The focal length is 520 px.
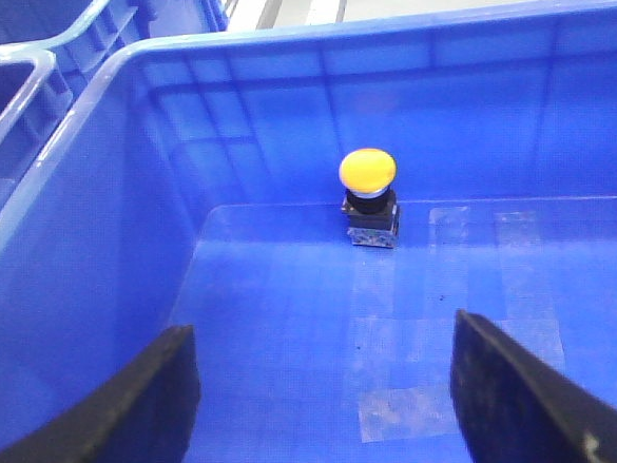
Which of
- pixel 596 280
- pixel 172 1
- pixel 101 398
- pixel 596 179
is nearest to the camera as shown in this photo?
pixel 101 398

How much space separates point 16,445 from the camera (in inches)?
2.86

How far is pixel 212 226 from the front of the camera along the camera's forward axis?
0.45m

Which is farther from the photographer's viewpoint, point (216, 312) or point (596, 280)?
point (216, 312)

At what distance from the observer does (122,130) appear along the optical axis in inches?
13.62

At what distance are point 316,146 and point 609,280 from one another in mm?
224

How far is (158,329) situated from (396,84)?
0.799 ft

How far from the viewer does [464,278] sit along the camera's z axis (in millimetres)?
377

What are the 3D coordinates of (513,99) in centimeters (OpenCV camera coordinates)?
(13.3, -8.6, 33.6)

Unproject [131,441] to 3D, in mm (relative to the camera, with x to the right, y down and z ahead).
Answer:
(-27, 32, 82)

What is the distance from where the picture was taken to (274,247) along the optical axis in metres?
0.43

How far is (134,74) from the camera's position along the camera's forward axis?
356mm

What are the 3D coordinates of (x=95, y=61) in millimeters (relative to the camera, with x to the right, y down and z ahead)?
(-169, -135, 413)

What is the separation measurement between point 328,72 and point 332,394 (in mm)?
212

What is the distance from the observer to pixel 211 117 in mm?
387

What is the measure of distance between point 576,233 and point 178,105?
30.6 cm

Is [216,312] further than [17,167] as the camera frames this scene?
Yes

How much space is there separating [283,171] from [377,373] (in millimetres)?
174

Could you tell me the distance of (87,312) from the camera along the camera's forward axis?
31.3 centimetres

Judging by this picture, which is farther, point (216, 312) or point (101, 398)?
point (216, 312)

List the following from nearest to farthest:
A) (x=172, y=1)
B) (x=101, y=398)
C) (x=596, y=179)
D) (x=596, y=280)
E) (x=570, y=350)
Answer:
(x=101, y=398), (x=570, y=350), (x=596, y=280), (x=596, y=179), (x=172, y=1)

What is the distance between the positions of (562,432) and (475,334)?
3.1 centimetres

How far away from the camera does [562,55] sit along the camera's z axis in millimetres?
308
